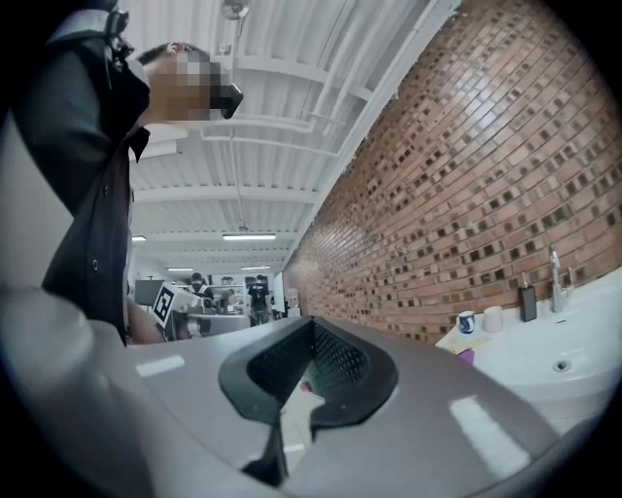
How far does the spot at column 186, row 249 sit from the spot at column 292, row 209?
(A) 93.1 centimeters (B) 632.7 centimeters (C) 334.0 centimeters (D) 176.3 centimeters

(C)

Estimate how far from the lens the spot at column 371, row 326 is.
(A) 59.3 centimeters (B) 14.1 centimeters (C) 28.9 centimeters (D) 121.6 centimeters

(D)

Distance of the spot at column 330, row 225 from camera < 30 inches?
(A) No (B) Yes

(A)

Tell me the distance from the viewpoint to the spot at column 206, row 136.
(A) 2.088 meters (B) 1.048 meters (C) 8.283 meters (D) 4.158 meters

(B)

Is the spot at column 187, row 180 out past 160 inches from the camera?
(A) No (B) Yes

(A)

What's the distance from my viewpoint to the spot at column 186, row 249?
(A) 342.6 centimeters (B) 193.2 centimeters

(A)

